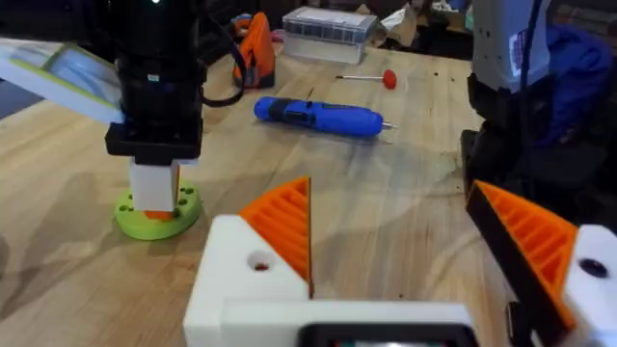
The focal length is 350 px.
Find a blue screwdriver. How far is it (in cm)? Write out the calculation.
Position in the image: (318, 115)
Edge pixels: (254, 109), (385, 125)
Apparent span = √((385 - 254)² + (125 - 109)²) = 132 px
True span ≈ 20.8 cm
Depth = focal length × true span / apparent span = 350 × 20.8 / 132 = 55.2 cm
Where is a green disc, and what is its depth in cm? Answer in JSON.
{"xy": [147, 228], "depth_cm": 35.7}
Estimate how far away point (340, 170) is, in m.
0.49
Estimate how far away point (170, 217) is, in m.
0.37
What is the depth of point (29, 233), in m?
0.37
